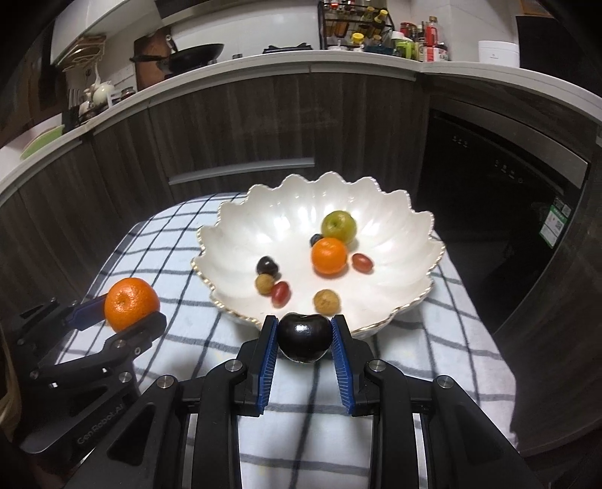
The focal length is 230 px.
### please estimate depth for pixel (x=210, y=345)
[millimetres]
223 mm

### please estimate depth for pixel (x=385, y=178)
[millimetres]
812 mm

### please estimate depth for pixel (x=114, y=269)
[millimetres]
312 mm

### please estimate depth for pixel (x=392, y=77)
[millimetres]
545 mm

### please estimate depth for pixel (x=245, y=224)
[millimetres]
329 mm

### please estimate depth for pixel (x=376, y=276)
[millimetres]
269 mm

